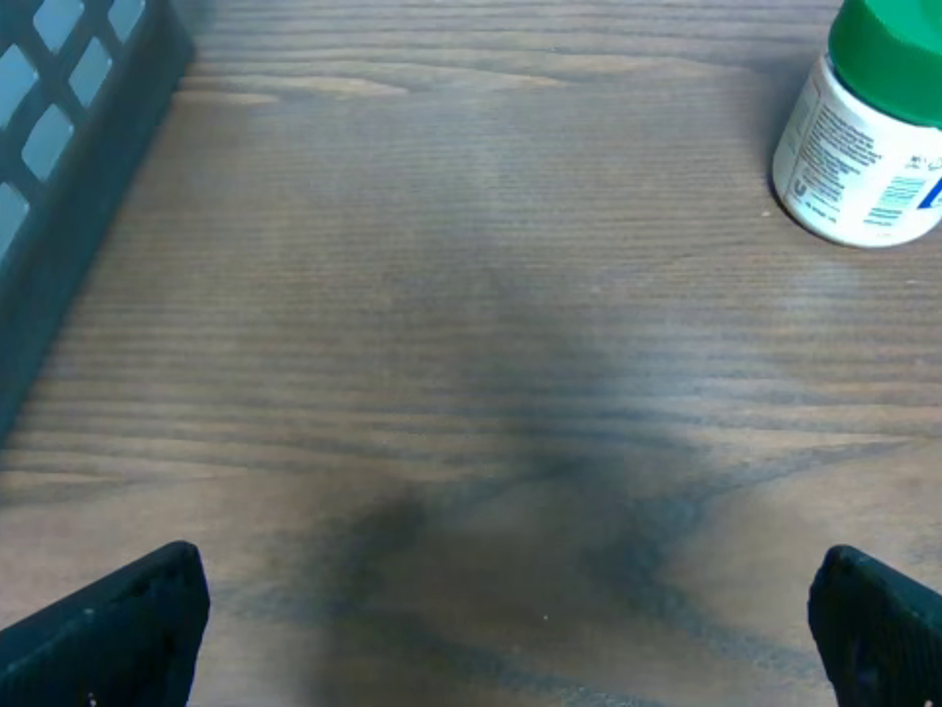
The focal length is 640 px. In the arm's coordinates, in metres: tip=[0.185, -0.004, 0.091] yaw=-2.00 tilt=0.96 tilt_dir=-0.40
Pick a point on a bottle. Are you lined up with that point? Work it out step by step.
Bottle: at (937, 71)
Going straight down, the gripper lands at: (511, 642)
Gap right in the picture ≈ 0.122 m
Gap up in the picture ≈ 0.140 m
Picture right, in the arm's axes = (cos(yaw), sin(yaw)) = (cos(-2.00), sin(-2.00)) = (-0.416, -0.909)
Picture up, in the arm's axes = (-sin(yaw), cos(yaw)) = (0.909, -0.416)
Move = gap right × picture right + gap up × picture up = 0.122 × (-0.416, -0.909) + 0.140 × (0.909, -0.416) = (0.077, -0.169) m
New position = tip + move = (0.185, -0.004) + (0.077, -0.169) = (0.262, -0.173) m
Length of the move = √(0.077² + (-0.169)²) = 0.186 m
Lined up (within 0.02 m)? 0.186 ≥ 0.02, so no
